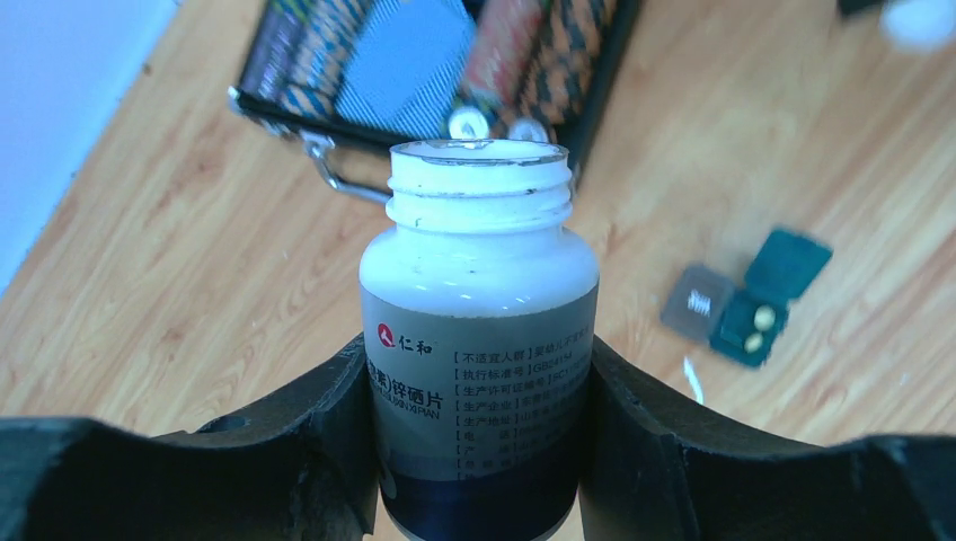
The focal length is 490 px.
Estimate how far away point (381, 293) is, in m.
0.089
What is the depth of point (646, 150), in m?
0.309
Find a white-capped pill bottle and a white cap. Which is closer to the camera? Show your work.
White-capped pill bottle: pixel (479, 273), depth ≈ 8.5 cm
White cap: pixel (918, 28), depth ≈ 26.2 cm
Comparison: 8.5 < 26.2
Answer: white-capped pill bottle
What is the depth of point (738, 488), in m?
0.051
